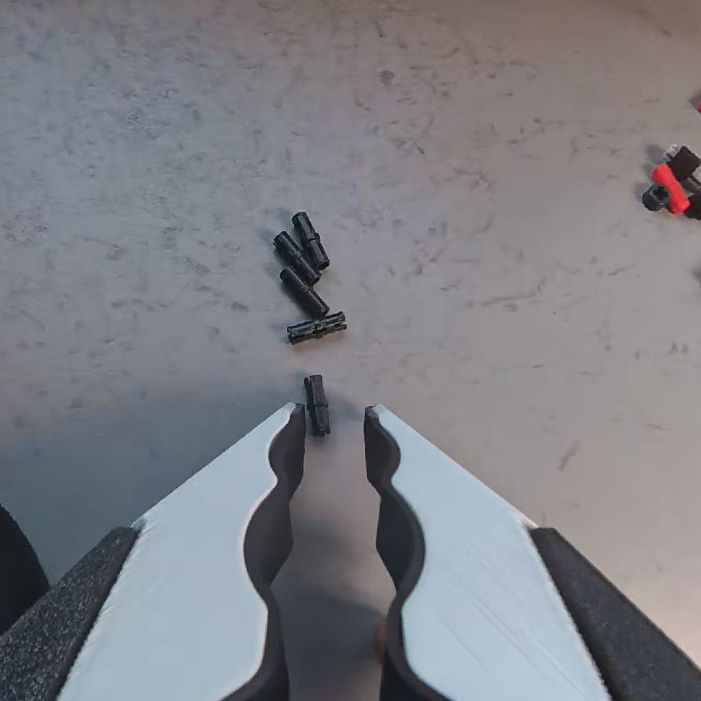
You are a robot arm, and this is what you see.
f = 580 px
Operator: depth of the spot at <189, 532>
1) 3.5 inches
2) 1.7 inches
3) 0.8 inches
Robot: 1) 3.5 inches
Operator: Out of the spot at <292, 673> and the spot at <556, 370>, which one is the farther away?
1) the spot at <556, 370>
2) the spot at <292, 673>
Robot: 1) the spot at <556, 370>
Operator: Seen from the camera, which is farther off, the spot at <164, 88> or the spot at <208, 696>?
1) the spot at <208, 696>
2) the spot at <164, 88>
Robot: 2) the spot at <164, 88>
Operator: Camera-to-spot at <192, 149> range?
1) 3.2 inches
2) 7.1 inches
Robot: 2) 7.1 inches
